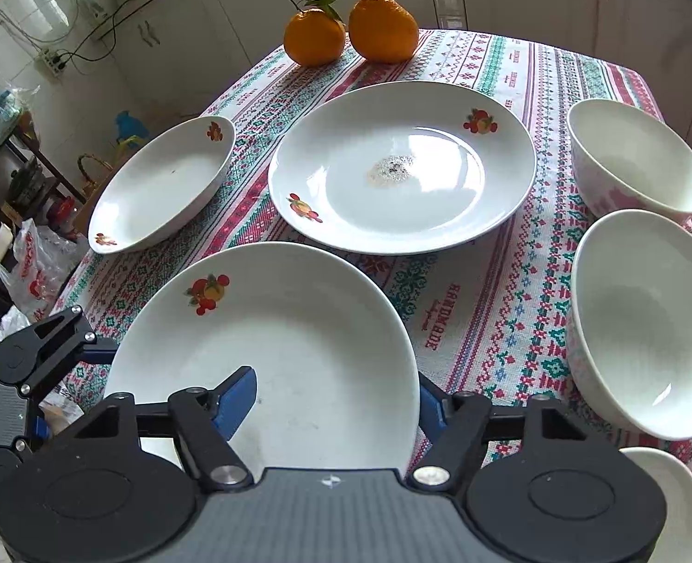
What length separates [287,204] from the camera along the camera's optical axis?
0.214m

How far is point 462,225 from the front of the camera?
0.652 ft

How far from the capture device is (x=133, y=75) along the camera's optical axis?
4.313ft

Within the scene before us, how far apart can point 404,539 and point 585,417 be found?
5.67 inches

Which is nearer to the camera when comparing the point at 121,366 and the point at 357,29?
the point at 121,366

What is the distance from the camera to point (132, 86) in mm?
1388

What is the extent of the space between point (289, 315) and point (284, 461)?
0.073 meters

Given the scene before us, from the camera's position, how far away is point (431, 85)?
0.813ft

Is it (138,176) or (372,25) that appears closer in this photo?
(372,25)

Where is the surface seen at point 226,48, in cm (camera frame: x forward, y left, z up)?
(108.6, 46.2, 93.7)

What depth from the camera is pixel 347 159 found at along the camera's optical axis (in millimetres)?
264

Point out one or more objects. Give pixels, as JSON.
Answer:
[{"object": "shelf", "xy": [52, 165]}]

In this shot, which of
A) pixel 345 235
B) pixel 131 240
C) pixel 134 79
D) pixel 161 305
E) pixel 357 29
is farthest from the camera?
pixel 134 79

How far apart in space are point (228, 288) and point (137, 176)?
10.08 inches

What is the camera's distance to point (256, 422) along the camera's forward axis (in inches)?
6.15

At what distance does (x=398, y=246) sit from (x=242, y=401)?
116mm

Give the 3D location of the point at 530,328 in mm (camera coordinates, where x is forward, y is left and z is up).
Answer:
(163, -98, -24)

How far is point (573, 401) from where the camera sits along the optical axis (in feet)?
0.447
